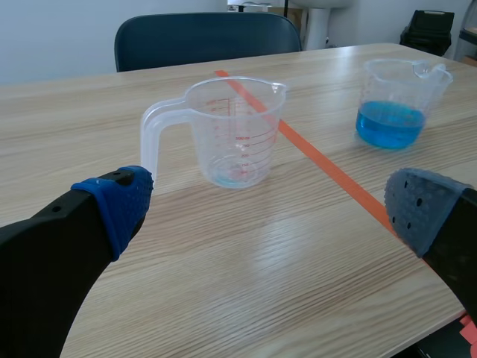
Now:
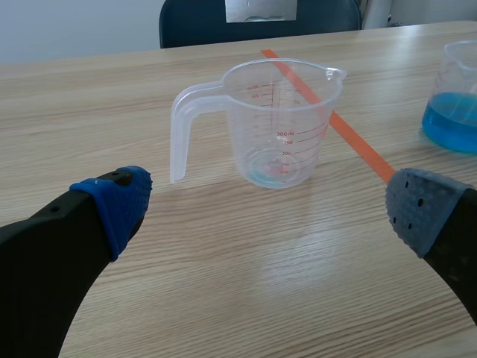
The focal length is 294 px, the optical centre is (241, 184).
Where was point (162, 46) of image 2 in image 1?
[118, 70]
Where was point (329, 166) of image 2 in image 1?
[283, 167]
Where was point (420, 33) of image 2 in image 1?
[352, 54]
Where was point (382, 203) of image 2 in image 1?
[329, 194]
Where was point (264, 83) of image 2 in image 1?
[220, 98]
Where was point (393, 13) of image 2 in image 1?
[330, 36]
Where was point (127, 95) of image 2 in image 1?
[89, 116]
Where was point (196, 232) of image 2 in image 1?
[171, 231]
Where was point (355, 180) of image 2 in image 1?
[305, 177]
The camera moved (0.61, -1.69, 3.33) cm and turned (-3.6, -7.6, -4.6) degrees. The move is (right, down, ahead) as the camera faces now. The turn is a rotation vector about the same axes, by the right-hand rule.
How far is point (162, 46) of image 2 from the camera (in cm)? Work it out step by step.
In image 1: (118, 70)
Lens distortion: small
Corrected for the turn = (118, 70) rotated by (3.6, 7.6, 4.6) degrees = (169, 46)
Parallax in x = 169 - 162 = 7 px, too small to triangulate
Depth: about 60.0 cm
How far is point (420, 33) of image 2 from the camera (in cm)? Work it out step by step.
In image 1: (352, 54)
Lens distortion: small
Corrected for the turn = (352, 54) rotated by (3.6, 7.6, 4.6) degrees = (416, 34)
Parallax in x = 416 - 420 = -4 px, too small to triangulate
Depth: about 60.8 cm
